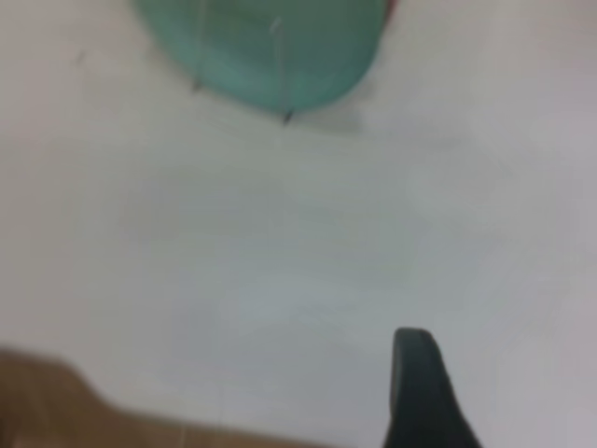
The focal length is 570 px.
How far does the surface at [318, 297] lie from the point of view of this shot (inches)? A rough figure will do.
~17 in
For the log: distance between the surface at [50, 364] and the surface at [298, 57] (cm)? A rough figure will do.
~30 cm
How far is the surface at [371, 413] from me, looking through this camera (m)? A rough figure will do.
~0.40 m
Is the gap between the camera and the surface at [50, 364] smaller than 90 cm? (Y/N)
Y
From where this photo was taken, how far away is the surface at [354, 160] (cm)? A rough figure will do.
~48 cm
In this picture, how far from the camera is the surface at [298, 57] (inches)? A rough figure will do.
~19 in
